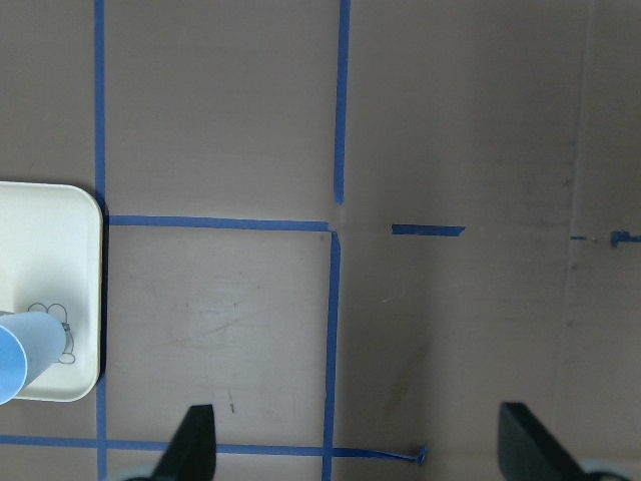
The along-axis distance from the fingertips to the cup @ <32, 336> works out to 25.5 cm.
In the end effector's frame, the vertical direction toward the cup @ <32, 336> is down.
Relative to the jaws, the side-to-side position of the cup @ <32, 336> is 27.6 cm to the left.
